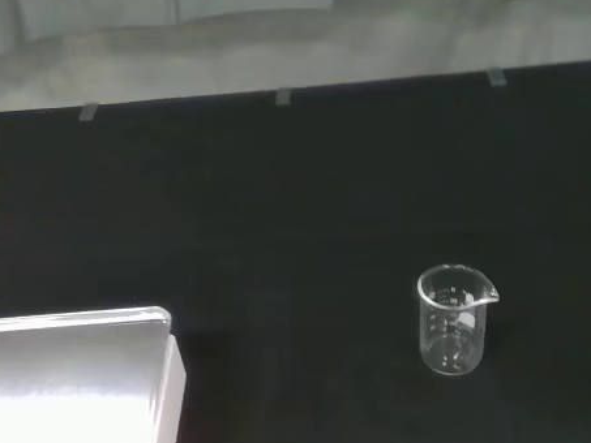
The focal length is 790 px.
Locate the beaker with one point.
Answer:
(453, 319)

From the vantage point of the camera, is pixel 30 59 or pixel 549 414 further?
pixel 30 59

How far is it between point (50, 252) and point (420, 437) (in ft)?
1.412

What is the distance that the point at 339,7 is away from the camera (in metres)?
1.206

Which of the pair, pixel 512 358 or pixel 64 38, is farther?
pixel 64 38

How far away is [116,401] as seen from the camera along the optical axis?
0.551 m

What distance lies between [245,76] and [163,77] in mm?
132

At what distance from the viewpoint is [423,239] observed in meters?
0.780

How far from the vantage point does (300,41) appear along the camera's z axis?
4.074 ft

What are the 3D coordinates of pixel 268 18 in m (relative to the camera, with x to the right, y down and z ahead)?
(-0.042, -0.306, 1.219)

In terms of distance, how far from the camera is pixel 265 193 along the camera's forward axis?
86.5cm

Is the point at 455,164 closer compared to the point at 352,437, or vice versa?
the point at 352,437

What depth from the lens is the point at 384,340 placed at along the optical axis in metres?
0.675

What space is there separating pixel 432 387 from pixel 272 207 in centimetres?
29.1

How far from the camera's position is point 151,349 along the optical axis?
58.8 centimetres

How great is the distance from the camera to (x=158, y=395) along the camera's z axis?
0.556 m

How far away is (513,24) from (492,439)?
788 millimetres

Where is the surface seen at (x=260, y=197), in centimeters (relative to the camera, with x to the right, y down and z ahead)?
(-3.8, -2.6, 85.9)
